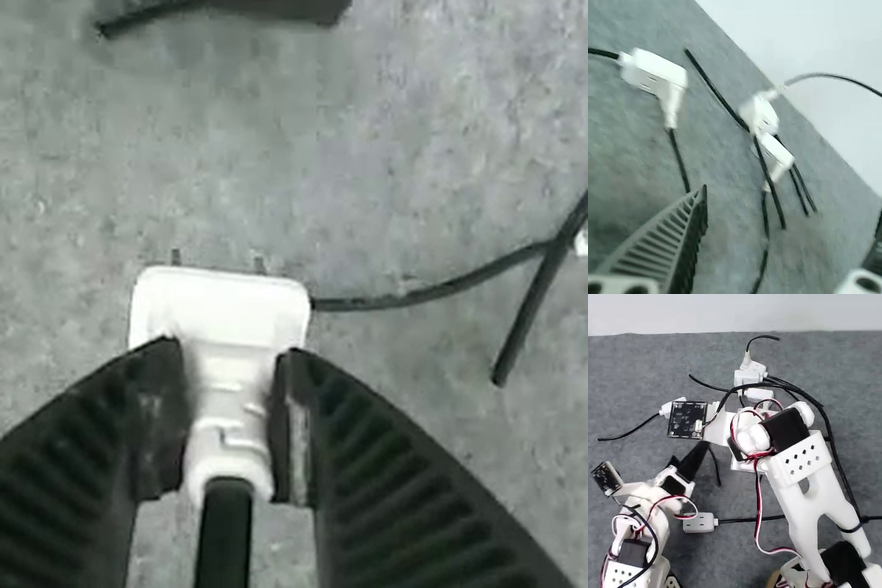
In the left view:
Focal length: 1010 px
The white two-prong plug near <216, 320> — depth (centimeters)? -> 14.9 centimeters
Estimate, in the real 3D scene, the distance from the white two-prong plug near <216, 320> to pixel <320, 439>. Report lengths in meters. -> 0.037 meters
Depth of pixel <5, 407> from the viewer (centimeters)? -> 27.7 centimeters
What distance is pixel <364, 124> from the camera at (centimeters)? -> 27.9 centimeters
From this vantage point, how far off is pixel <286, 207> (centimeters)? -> 28.0 centimeters
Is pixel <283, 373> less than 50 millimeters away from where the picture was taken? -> No
